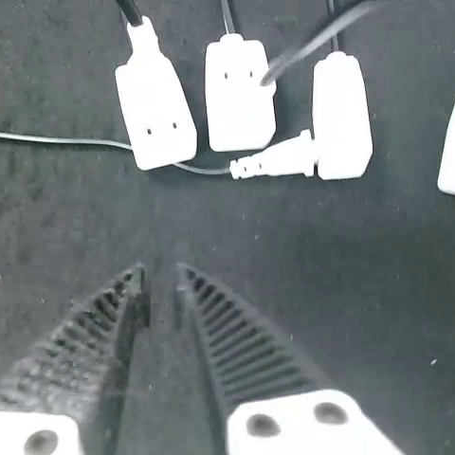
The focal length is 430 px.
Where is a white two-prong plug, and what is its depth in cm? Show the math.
Pixel: (276, 168)
Edges: (250, 177), (316, 149)
Apparent size = √((316 - 250)² + (177 - 149)²) = 72 px
Physical size ≈ 3.3 cm
Distance = focal length × physical size / apparent size = 430 × 3.3 / 72 = 19.7 cm
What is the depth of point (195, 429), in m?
0.187
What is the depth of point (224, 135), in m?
0.202
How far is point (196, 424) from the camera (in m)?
0.188
